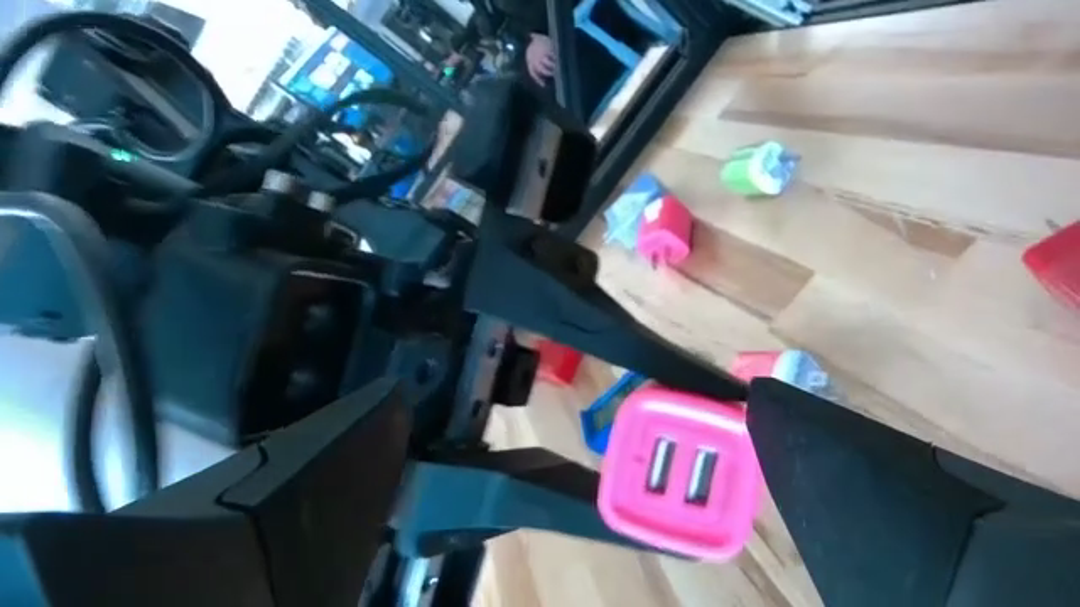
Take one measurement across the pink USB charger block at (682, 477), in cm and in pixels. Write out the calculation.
True size: about 3.4 cm
Edge pixels: (667, 550), (700, 398)
Size in pixels = sqrt((700 - 667)^2 + (550 - 398)^2) = 156 px
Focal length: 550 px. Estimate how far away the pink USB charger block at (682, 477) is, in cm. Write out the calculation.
Distance = focal length * true size / size in pixels = 550 * 3.4 / 156 = 12.0 cm
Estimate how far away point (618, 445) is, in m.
0.126
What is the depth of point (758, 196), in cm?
38.5
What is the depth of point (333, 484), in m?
0.065
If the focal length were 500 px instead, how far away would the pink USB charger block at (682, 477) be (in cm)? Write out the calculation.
Distance = focal length * true size / size in pixels = 500 * 3.4 / 156 = 10.9 cm
